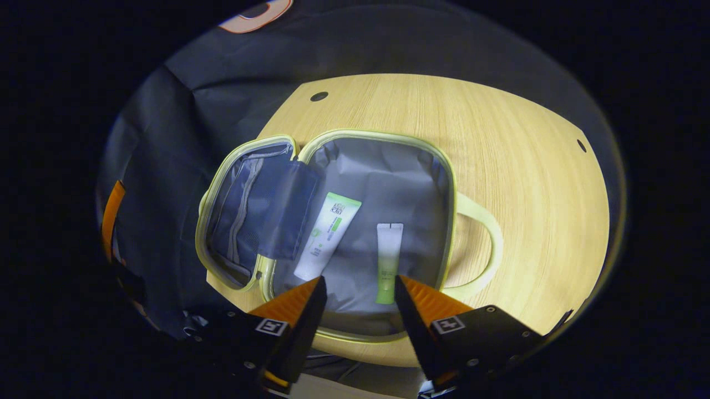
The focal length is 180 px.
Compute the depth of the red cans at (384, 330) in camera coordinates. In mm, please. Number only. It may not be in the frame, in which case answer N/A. N/A
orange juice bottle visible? nope
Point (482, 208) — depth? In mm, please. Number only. 184
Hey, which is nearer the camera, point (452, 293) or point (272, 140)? point (452, 293)
